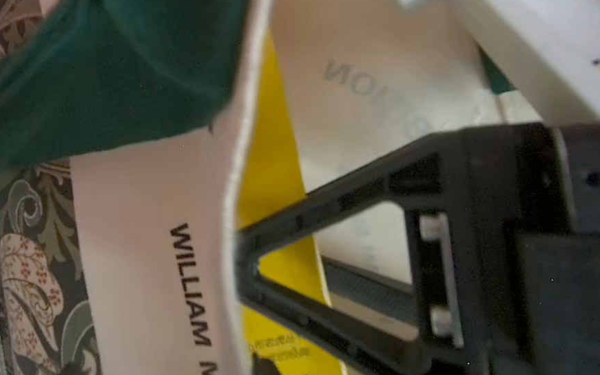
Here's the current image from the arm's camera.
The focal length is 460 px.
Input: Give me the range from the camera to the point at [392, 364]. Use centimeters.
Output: The point at [392, 364] sits about 14.7 centimeters away.
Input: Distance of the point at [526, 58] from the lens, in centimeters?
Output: It's roughly 14.1 centimeters from the lens.
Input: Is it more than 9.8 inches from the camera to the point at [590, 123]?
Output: No
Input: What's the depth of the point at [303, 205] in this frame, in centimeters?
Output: Around 14.7 centimeters.
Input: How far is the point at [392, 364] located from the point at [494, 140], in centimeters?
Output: 6.3 centimeters
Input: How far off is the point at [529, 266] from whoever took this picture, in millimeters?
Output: About 130 millimeters from the camera.
